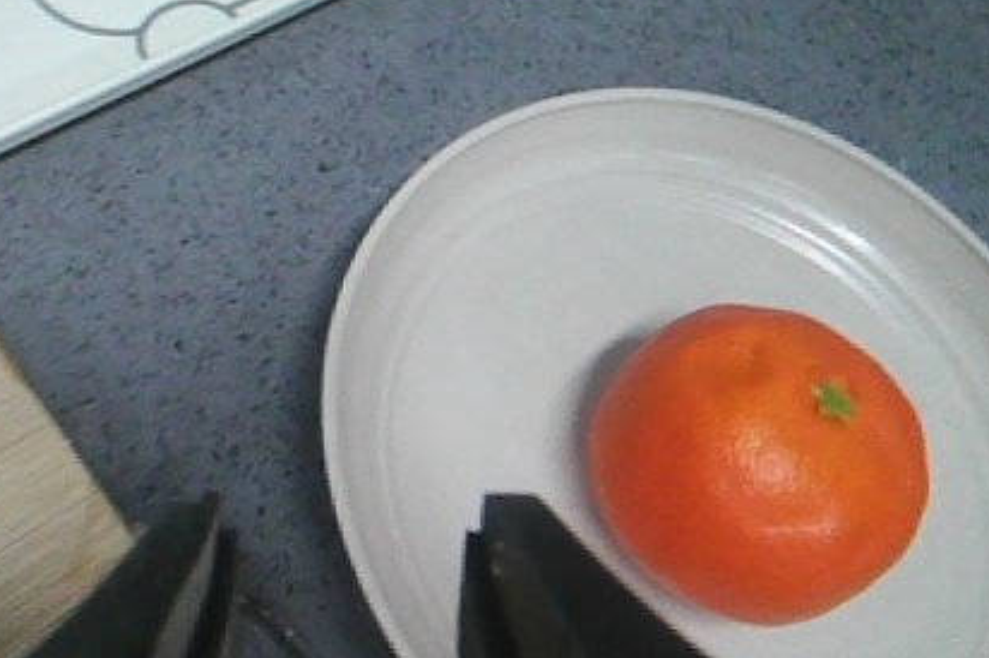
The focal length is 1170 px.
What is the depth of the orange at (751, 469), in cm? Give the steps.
Real size: about 6.9 cm
Opposite edges: (649, 572), (868, 353)
Size in the image = sqrt((868 - 649)^2 + (572 - 353)^2) = 310 px
Distance from the camera = focal length * real size / size in the image = 1170 * 6.9 / 310 = 26.0 cm
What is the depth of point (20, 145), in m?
0.308
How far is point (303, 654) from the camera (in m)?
0.261
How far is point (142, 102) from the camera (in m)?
0.322
